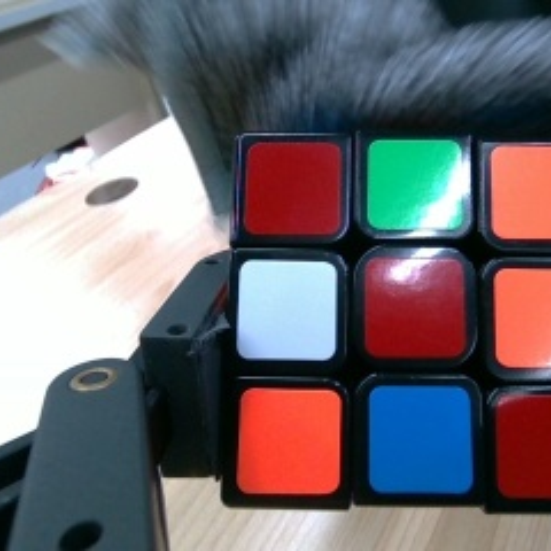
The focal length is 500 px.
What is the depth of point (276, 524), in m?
0.190
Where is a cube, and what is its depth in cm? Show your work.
Position in the image: (416, 320)
Opposite edges: (354, 307), (476, 307)
Size in the image = 476 - 354 = 122 px
Real size ≈ 2.0 cm
Distance = focal length × real size / size in the image = 500 × 2.0 / 122 = 8.2 cm
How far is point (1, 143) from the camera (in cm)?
141.6
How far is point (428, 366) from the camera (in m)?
0.080
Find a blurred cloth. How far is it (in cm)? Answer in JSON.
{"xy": [503, 79], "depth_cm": 9.3}
